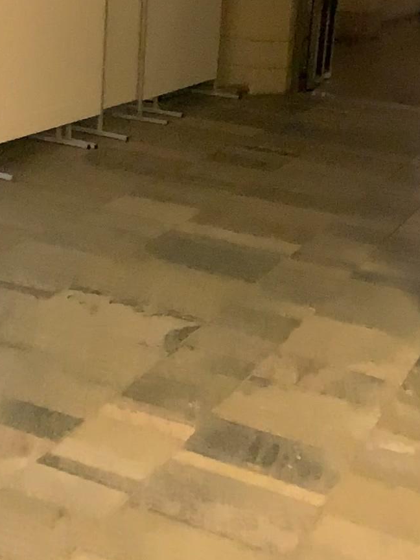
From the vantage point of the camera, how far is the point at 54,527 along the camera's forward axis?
2.60 meters

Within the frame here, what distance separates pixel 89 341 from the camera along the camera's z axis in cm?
359

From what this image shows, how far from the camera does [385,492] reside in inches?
113

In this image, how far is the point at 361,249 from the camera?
4715mm

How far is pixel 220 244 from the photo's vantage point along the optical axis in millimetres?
4631

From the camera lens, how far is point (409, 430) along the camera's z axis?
10.5 ft

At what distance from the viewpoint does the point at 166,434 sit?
3.05 m

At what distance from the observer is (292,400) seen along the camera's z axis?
3308 millimetres
